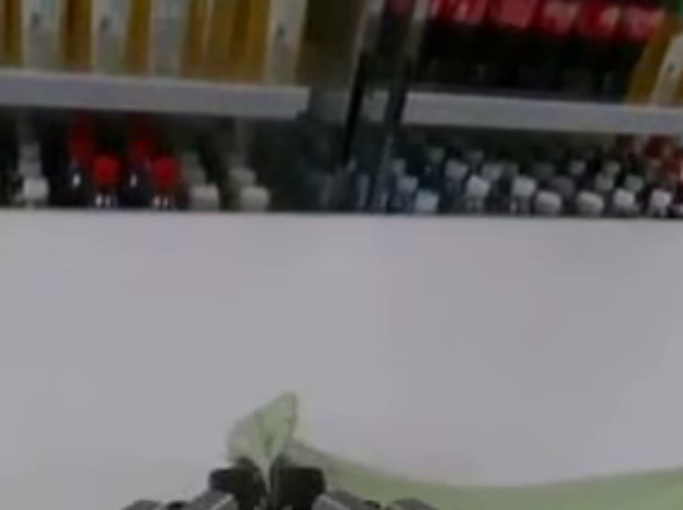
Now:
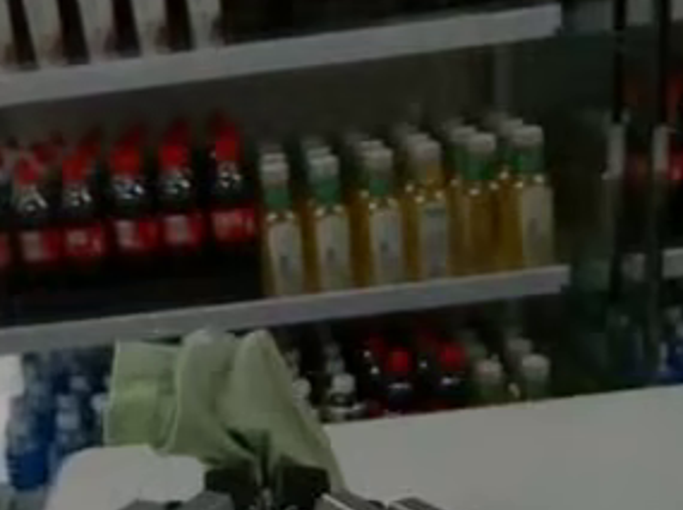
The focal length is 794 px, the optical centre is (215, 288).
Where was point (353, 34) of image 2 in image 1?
out of view
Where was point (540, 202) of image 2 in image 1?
[292, 8]
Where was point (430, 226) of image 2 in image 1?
[164, 9]
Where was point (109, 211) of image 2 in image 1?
out of view
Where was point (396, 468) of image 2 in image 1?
[62, 282]
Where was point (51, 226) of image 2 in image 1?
out of view
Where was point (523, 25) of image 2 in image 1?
out of view
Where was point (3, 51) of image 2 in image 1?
out of view
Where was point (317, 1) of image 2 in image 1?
out of view
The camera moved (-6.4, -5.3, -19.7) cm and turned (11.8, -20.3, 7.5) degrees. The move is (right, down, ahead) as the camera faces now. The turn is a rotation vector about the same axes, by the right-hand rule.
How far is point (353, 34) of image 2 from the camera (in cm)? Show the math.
In image 1: out of view, so can't triangulate
Depth by eye ≈ 103.9 cm
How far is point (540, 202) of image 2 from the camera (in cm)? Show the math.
In image 1: (292, 8)
Lens distortion: small
Corrected for the turn = (292, 8) rotated by (-11.8, 20.3, -7.5) degrees = (557, 139)
Disparity in y = 139 - 202 = -63 px
Pixels from centre = 139 - 288 = -149 px
Depth = (focal length · move down - pixels from centre · move ahead) / disparity = (794 · (-5.3) - (-149) · (-19.7)) / (-63) = (-4208.2 - 2935.3) / (-63) = -7143.5 / (-63) = 113.4 cm
